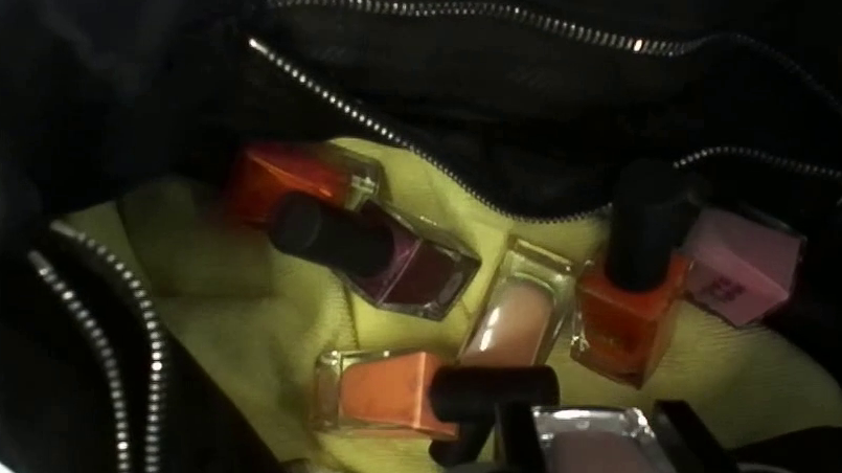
Input: A cursor meant for the maroon bottle at (x=408, y=267) was placed on the pink bottle at (x=743, y=253) by mistake. Which direction, as seen in this photo, corrects it: right or left?
Output: Left
Input: If the pink bottle at (x=743, y=253) and the maroon bottle at (x=408, y=267) traded places, would the maroon bottle at (x=408, y=267) then be on the right or left of the pink bottle at (x=743, y=253) in the photo?
Output: Right
